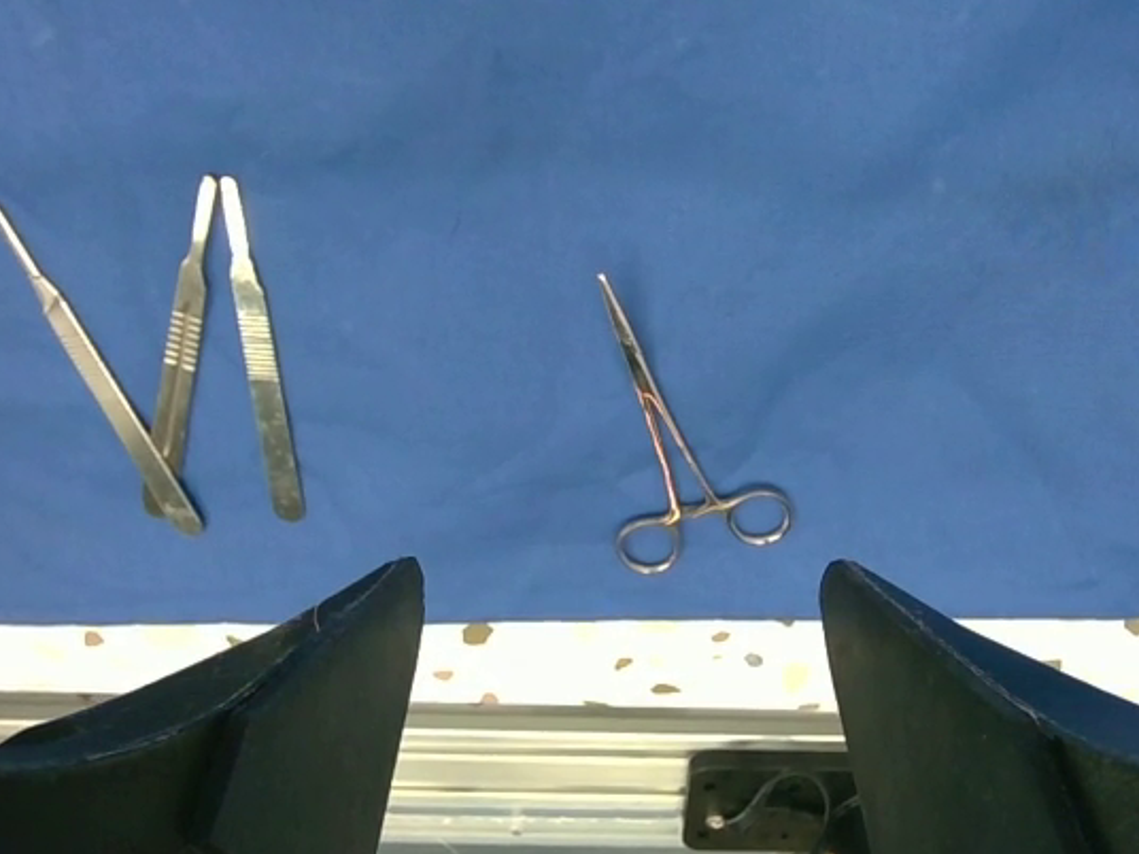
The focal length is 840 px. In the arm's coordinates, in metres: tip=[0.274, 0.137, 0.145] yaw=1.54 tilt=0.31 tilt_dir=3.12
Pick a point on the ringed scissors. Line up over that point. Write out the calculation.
Ringed scissors: at (657, 411)
Spot straight below the gripper: (625, 312)
Error right in the picture ≈ 0.011 m
Error up in the picture ≈ -0.035 m
Picture right, in the arm's axes = (cos(yaw), sin(yaw)) = (cos(1.54), sin(1.54)) = (0.031, 1.000)
Picture up, in the arm's axes = (-sin(yaw), cos(yaw)) = (-1.000, 0.031)
Move = error right · picture right + error up · picture up = 0.011 · (0.031, 1.000) + (-0.035) · (-1.000, 0.031) = (0.035, 0.010) m
New position = tip + move = (0.274, 0.137) + (0.035, 0.010) = (0.309, 0.147) m
Distance to move = √(0.035² + 0.010²) = 0.036 m
Lined up before moving (within 0.02 m)? 0.036 ≥ 0.02, so no
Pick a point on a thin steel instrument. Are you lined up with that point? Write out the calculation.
Thin steel instrument: at (71, 334)
Spot straight below the gripper: (625, 312)
Error right in the picture ≈ -0.176 m
Error up in the picture ≈ -0.007 m
Picture right, in the arm's axes = (cos(yaw), sin(yaw)) = (cos(1.54), sin(1.54)) = (0.031, 1.000)
Picture up, in the arm's axes = (-sin(yaw), cos(yaw)) = (-1.000, 0.031)
Move = error right · picture right + error up · picture up = -0.176 · (0.031, 1.000) + (-0.007) · (-1.000, 0.031) = (0.002, -0.176) m
New position = tip + move = (0.274, 0.137) + (0.002, -0.176) = (0.276, -0.039) m
Distance to move = √(0.002² + (-0.176)²) = 0.176 m
Lined up (within 0.02 m)? 0.176 ≥ 0.02, so no
